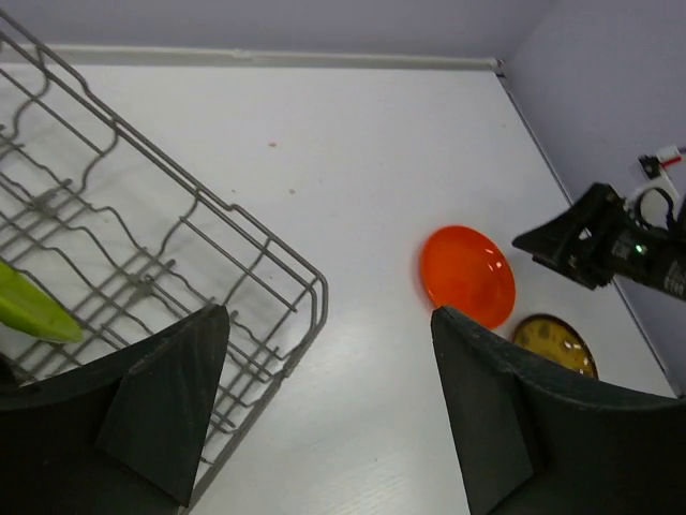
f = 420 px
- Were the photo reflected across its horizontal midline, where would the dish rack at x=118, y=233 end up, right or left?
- Left.
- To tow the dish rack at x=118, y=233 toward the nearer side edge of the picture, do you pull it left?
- Yes.
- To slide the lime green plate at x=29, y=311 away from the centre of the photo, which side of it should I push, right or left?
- Right.
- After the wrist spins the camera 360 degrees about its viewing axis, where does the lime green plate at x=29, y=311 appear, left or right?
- Left.
